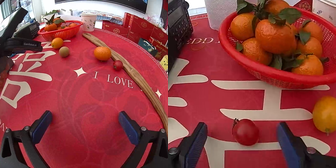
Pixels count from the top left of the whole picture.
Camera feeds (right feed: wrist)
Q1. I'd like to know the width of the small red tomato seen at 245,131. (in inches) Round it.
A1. 1 inch

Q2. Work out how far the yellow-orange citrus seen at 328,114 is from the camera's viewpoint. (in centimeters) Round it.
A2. 10 centimeters

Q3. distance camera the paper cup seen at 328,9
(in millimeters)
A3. 147 millimeters

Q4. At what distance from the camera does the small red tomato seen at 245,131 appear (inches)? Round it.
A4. 4 inches

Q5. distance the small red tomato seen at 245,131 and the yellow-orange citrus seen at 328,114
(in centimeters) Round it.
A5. 7 centimeters

